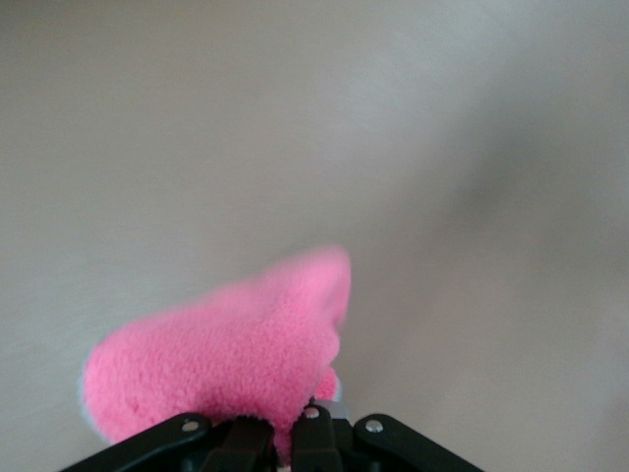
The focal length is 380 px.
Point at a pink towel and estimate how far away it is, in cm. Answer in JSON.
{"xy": [250, 351], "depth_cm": 13.4}
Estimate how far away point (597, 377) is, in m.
0.423
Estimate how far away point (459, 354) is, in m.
0.372
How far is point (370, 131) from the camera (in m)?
0.416
